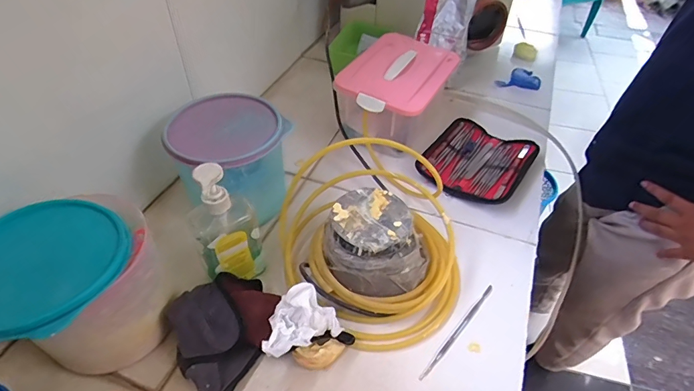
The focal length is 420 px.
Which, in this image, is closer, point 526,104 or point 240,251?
point 240,251

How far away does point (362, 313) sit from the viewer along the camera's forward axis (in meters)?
0.54

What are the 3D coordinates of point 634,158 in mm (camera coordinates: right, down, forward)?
(472, -60, 688)

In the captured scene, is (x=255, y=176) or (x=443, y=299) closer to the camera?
(x=443, y=299)

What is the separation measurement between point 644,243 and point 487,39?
0.56 meters

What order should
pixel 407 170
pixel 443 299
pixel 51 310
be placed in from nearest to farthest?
1. pixel 51 310
2. pixel 443 299
3. pixel 407 170

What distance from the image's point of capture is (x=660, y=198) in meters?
0.69

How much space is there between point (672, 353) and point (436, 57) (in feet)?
4.32

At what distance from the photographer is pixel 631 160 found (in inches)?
27.42

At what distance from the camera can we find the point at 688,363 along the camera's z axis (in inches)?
53.07

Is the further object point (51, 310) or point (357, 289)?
point (357, 289)

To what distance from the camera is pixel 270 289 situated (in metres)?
0.59

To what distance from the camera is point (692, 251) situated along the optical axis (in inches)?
25.54

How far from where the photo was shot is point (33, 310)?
39.4 centimetres

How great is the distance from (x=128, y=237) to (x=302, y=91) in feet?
2.11

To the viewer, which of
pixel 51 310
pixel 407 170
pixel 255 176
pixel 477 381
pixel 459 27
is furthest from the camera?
pixel 459 27

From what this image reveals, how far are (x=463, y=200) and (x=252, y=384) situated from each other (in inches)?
16.83

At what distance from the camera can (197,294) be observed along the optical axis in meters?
0.52

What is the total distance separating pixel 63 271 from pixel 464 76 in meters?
0.85

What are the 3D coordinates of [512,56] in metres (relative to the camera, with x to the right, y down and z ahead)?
(0.422, -0.353, 1.071)

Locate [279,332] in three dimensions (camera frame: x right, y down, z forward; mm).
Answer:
(-80, 161, 496)

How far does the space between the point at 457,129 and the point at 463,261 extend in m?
0.31

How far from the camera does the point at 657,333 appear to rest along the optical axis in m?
1.43
